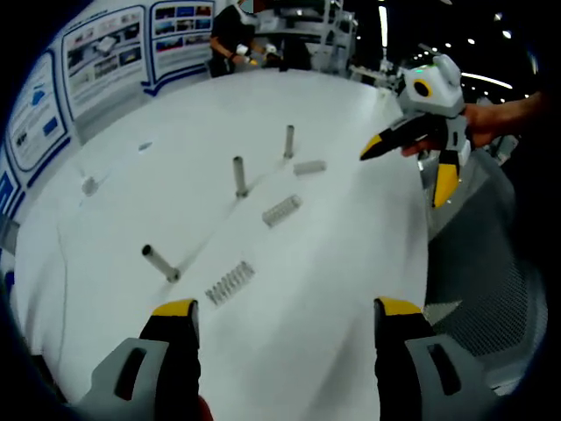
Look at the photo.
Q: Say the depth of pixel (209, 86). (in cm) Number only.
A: 75.9
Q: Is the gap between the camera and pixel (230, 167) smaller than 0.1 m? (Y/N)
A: N
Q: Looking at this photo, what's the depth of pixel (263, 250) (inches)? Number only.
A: 7.8
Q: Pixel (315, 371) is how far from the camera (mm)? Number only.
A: 120
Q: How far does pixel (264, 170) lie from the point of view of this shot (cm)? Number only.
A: 28.4
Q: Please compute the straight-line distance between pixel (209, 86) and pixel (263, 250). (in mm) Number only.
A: 987
